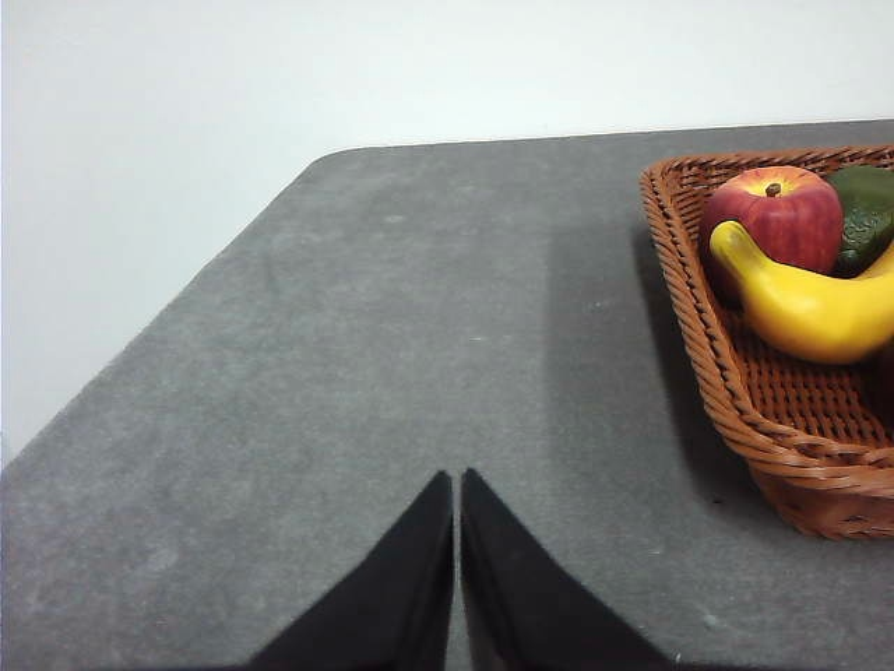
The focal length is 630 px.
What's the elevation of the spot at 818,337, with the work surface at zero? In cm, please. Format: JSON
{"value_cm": 4.2}
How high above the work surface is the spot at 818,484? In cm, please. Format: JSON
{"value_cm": 5.4}
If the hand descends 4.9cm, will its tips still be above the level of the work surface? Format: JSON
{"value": true}
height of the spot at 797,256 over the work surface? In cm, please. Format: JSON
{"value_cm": 5.5}
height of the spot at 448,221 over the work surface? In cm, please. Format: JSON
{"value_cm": 0.0}
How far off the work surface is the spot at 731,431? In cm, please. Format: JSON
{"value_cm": 5.8}
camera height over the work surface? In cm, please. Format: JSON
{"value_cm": 20.7}
